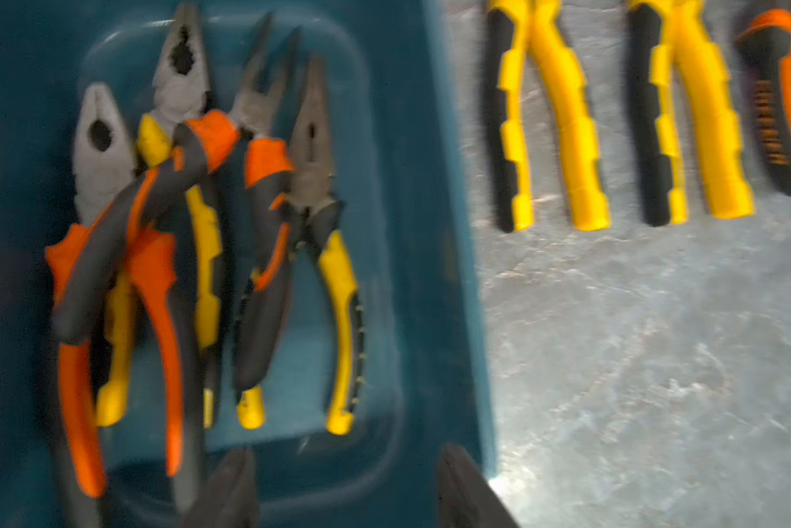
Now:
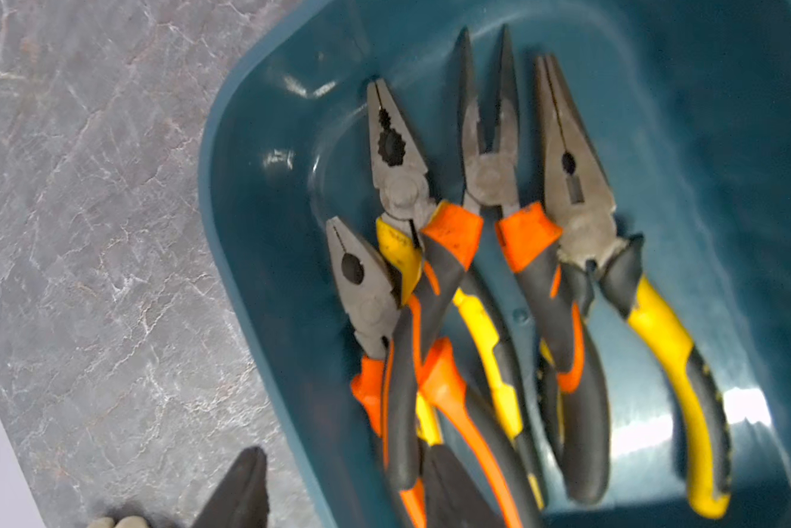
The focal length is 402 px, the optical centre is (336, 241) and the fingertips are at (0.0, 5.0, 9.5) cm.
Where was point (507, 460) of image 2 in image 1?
[190, 362]
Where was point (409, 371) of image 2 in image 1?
[119, 222]
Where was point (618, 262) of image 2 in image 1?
[324, 213]
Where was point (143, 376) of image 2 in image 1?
out of view
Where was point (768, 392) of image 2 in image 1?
[391, 344]
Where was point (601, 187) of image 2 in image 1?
[328, 156]
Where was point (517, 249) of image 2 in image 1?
[256, 165]
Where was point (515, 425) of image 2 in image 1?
[209, 335]
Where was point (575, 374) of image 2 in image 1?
[269, 273]
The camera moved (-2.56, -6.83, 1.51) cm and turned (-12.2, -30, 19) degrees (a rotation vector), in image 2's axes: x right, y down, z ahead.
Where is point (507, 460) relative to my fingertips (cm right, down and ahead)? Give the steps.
Same point in image 1: (190, 362)
Lens distortion: small
Corrected for the turn = (190, 362) rotated by (12.2, 30, -19) degrees = (436, 275)
Shift in y = 275 - 460 = -185 px
Pixels from centre = 275 - 241 = 34 px
Depth = (focal length * move down - pixels from centre * move ahead) / shift = (402 * (-6.83) - 34 * 1.51) / (-185) = (-2745.66 - 51.34) / (-185) = -2797 / (-185) = 15.1 cm
Right of the camera ~ 6.4 cm
Down from the camera ~ 7.7 cm
From the fingertips = (right, down, depth) - fingertips = (6.4, 7.7, 15.1) - (0.0, 5.0, 9.5) = (6.4, 2.7, 5.6) cm
Between the fingers? no
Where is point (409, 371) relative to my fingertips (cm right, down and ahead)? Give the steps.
Same point in image 1: (119, 222)
Lens distortion: small
Corrected for the turn = (119, 222) rotated by (12.2, 30, -19) degrees = (335, 174)
Shift in y = 174 - 371 = -197 px
Pixels from centre = 174 - 241 = -67 px
Depth = (focal length * move down - pixels from centre * move ahead) / shift = (402 * (-6.83) - (-67) * 1.51) / (-197) = (-2745.66 - (-101.17)) / (-197) = -2644.49 / (-197) = 13.4 cm
Right of the camera ~ 2.4 cm
Down from the camera ~ 4.1 cm
From the fingertips = (right, down, depth) - fingertips = (2.4, 4.1, 13.4) - (0.0, 5.0, 9.5) = (2.4, -0.9, 3.9) cm
Between the fingers? no
